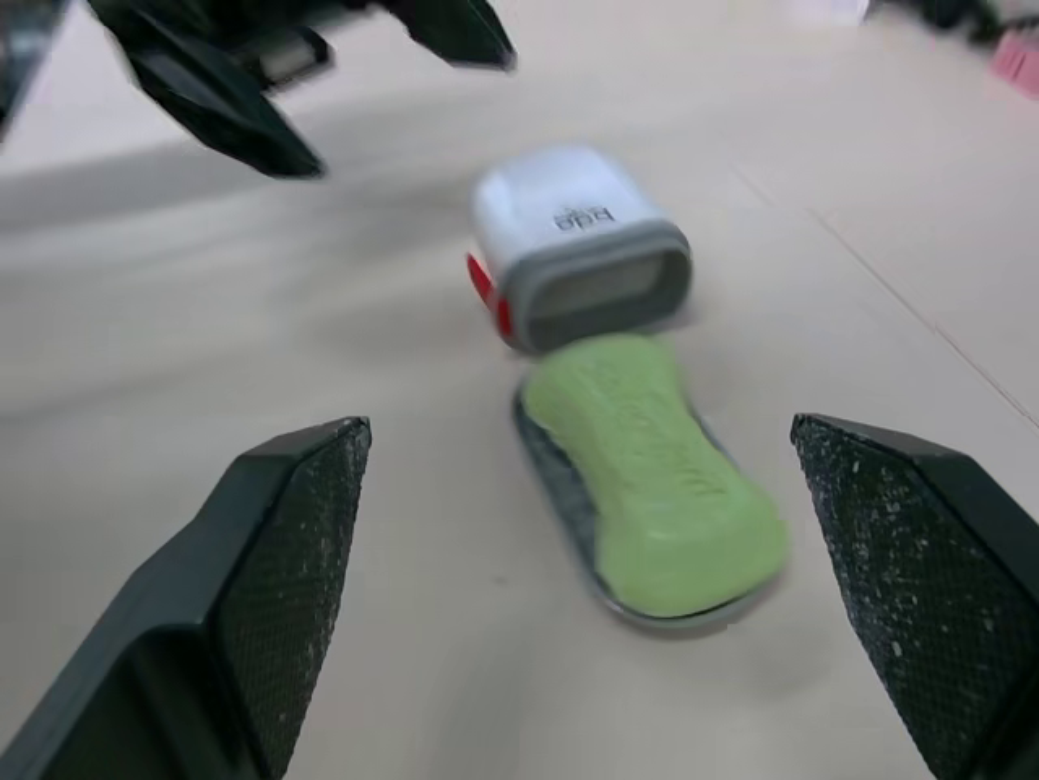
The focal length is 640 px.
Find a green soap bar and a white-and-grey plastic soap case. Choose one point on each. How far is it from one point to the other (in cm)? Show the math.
Green soap bar: at (690, 535), depth ≈ 15.3 cm
White-and-grey plastic soap case: at (586, 259), depth ≈ 20.7 cm
Gap across the image ≈ 8.0 cm
Depth gap = 20.7 - 15.3 = 5.4 cm
Distance = √(gap across the image² + depth gap²) = √(8.0² + 5.4²) = 9.7 cm
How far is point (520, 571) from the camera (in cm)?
17.8
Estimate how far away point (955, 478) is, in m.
0.070
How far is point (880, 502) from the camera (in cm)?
7.9
